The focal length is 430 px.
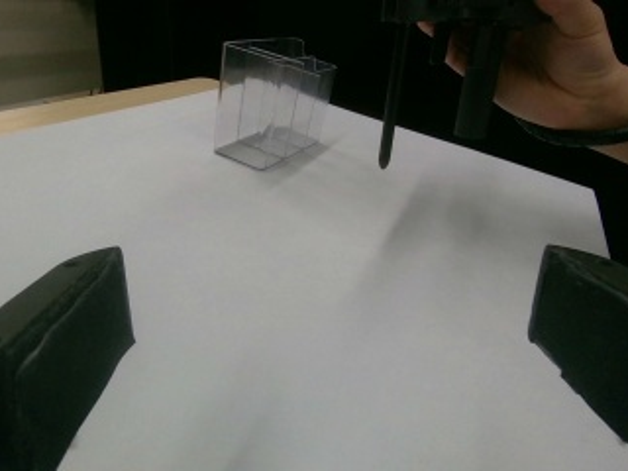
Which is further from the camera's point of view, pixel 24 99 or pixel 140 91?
pixel 24 99

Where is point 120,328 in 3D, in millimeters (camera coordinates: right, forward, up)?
(-39, 84, -19)

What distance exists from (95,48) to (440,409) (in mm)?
1743

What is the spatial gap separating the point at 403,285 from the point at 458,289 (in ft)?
0.138

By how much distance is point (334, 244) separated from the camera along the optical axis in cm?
31.6

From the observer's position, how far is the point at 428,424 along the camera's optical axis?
0.202 meters

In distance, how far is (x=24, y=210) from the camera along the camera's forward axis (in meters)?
0.267

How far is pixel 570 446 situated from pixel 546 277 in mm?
183

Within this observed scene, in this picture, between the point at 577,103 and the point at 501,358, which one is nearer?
the point at 501,358

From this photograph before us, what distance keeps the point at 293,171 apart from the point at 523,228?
221mm

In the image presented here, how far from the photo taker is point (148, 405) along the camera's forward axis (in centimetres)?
17.7

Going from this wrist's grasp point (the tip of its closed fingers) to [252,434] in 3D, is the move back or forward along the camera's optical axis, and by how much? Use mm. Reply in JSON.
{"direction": "forward", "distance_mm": 63}

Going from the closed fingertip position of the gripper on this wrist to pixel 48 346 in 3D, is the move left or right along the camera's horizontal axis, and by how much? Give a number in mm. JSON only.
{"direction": "left", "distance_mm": 42}

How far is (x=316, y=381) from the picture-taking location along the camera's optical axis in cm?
20.8

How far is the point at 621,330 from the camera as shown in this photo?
6.6 centimetres

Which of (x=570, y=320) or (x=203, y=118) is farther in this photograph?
(x=203, y=118)

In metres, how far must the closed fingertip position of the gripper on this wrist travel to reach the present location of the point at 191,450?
0.106

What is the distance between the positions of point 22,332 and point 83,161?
32.4 centimetres

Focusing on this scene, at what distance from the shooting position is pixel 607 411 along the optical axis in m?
0.069

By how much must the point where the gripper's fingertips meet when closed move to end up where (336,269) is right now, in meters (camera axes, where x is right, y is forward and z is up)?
(0.012, 0.176, -0.016)

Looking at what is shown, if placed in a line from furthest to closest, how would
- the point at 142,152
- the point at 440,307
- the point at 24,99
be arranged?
the point at 24,99 → the point at 142,152 → the point at 440,307

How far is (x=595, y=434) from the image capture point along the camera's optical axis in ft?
0.726

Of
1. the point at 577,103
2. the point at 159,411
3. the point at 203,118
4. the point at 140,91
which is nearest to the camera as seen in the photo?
the point at 159,411

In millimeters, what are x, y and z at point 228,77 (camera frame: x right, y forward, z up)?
(-74, 363, 136)

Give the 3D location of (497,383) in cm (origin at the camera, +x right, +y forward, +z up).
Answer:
(9.8, 23.5, -8.0)

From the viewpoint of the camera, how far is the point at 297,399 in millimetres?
197

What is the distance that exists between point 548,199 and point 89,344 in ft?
1.698
